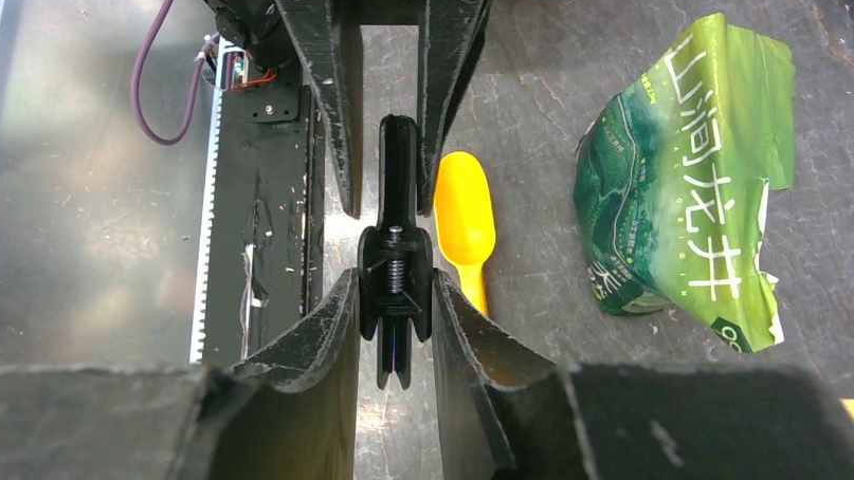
Input: With a depth crop keeping only points farther than some threshold, which of the black clip located at [394, 244] or the green pouch located at [687, 149] could be kept while the other is removed?
a) the black clip
b) the green pouch
Output: b
Input: To nudge the green pouch located at [687, 149] with the gripper, which way should the gripper head, left or right, from the camera's view?
a) right
b) left
Output: a
Input: If the picture were flipped upside down, would the black clip located at [394, 244] be below the green pouch located at [687, 149]?
a) no
b) yes
Output: a
Input: Which statement about distance from the camera is true: the green pouch located at [687, 149] is nearer or the black clip located at [394, 244] is nearer?
a) the black clip is nearer
b) the green pouch is nearer
Output: a
Input: Which of the gripper's sides, left or right, faces away from the green pouch located at [687, 149] from the wrist camera's view?
a) left
b) right
Output: a
